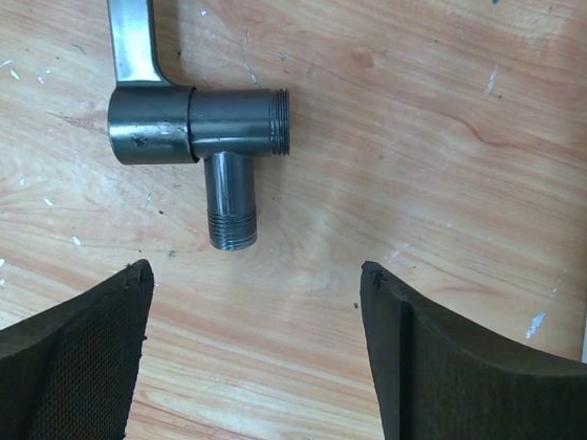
1. closer one? the lever faucet seen at 197,123 / the point at 362,218
lever faucet seen at 197,123
2. What is the depth value of the point at 363,154? Give it in centimetres. Digits only.
18.7
3. need distance the wooden table seen at 464,60 to the lever faucet seen at 197,123
Give it in centimetres. Digits only.
10.5
4. More than 40 cm between the camera and the wooden table seen at 464,60?
No
5. distance camera the point at 419,106
Give it in centimetres. Digits only.
18.1
6. Find the distance between the point at 363,154 and the point at 416,226. Give it in centimetres. Digits only.
4.0
